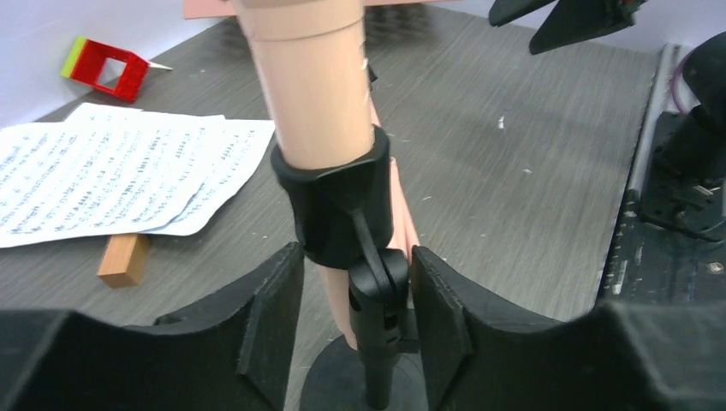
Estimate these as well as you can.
Input: Check the length of the wooden block at (127, 248). I need it in cm.
Output: 4.9 cm
Input: Depth of the wooden block at (127, 248) from the viewer (cm)?
Output: 33.4 cm
